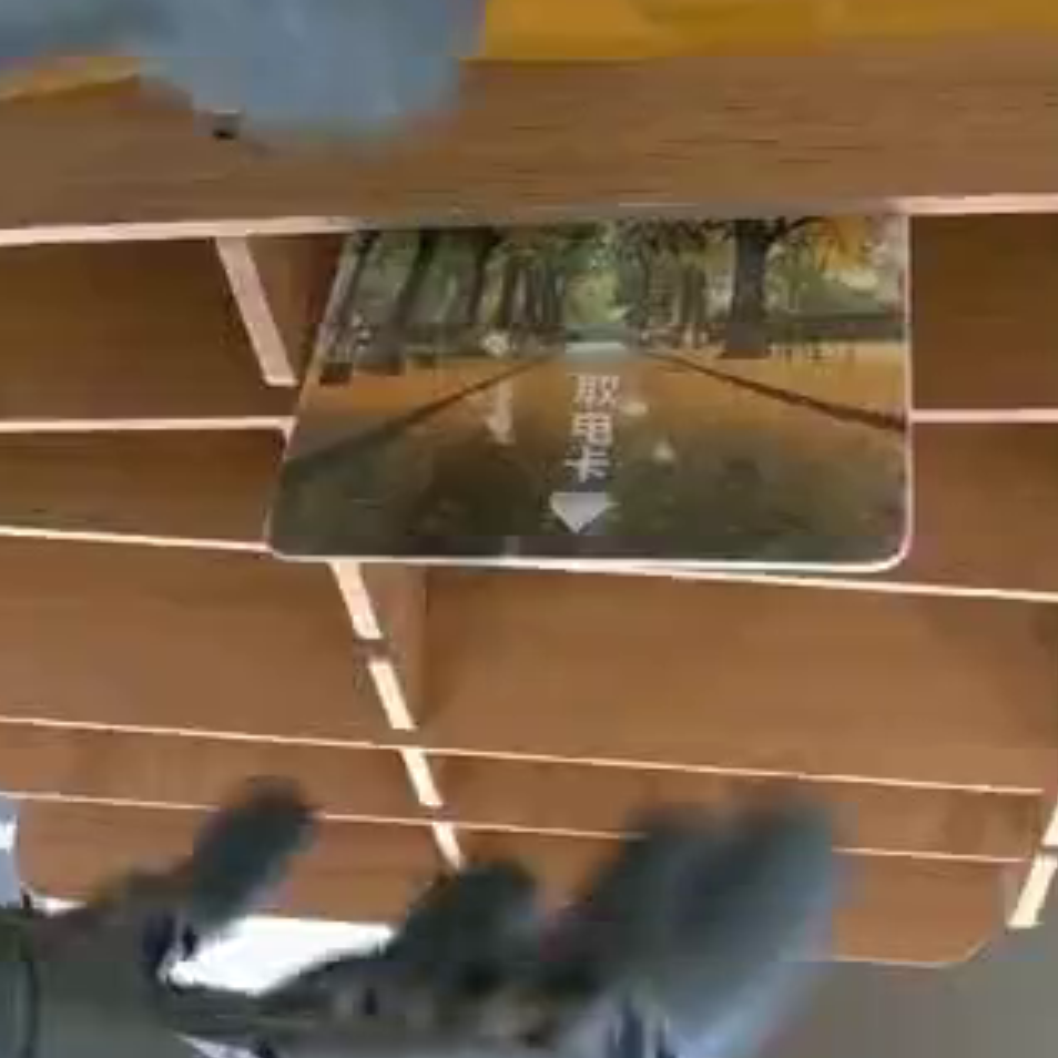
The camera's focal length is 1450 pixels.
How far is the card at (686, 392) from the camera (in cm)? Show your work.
Real size ≈ 5.4 cm
Edge pixels: (304, 392), (906, 392)
Size in the image = 906 - 304 = 602 px
Depth = focal length * real size / size in the image = 1450 * 5.4 / 602 = 13.0 cm
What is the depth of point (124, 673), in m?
0.231
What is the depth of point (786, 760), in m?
0.211
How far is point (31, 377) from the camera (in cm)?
17.3
